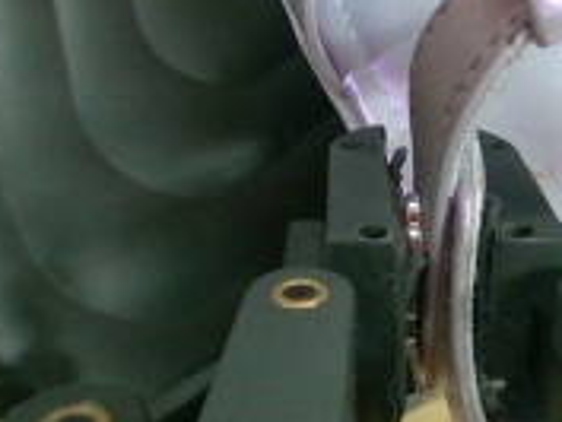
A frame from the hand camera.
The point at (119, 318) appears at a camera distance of 16 centimeters.
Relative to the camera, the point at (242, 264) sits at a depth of 17 centimeters.
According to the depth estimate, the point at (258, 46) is 17 centimeters from the camera.
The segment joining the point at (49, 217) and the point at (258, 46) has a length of 6 centimeters.
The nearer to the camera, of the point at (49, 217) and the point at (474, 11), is the point at (474, 11).
